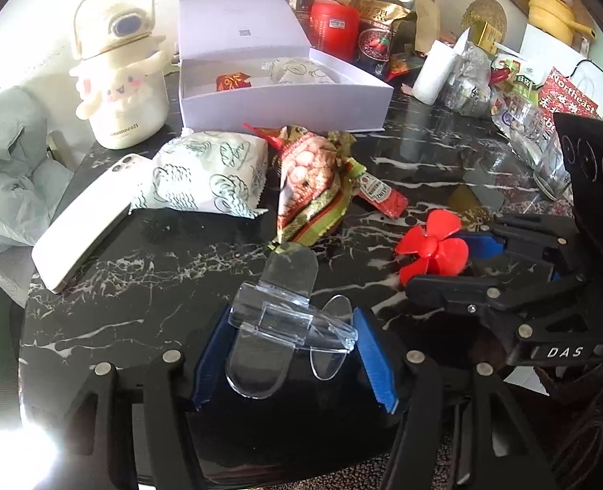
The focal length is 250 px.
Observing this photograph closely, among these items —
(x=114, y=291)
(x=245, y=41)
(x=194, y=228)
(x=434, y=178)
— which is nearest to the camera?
(x=114, y=291)

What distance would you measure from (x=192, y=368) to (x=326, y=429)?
7.7 cm

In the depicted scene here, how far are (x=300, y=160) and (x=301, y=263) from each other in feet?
0.182

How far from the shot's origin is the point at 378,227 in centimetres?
17.6

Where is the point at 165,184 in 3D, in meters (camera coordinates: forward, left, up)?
(0.141, 0.088, 0.039)

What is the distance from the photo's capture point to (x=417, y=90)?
0.373 meters

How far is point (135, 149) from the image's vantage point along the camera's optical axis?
212 millimetres

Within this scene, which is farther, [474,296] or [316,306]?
[316,306]

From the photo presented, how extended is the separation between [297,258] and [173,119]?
25.9 centimetres

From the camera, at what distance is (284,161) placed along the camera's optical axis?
0.139 m

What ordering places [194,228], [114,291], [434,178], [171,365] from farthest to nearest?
[434,178]
[194,228]
[114,291]
[171,365]

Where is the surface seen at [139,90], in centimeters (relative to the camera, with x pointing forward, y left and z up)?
(15.7, 14.6, 14.0)

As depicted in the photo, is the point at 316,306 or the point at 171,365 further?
the point at 316,306

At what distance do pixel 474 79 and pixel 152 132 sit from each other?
0.539 metres

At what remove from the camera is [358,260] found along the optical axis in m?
0.157

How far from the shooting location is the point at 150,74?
6.07 inches

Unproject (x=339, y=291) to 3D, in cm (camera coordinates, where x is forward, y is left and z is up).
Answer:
(14.4, -2.2, -2.7)

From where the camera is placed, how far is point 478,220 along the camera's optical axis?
19.7 cm

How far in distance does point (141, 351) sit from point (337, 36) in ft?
1.805

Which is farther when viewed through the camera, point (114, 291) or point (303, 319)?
point (114, 291)

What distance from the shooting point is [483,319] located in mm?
94

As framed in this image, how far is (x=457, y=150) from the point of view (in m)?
0.278

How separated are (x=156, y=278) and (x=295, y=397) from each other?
0.106m
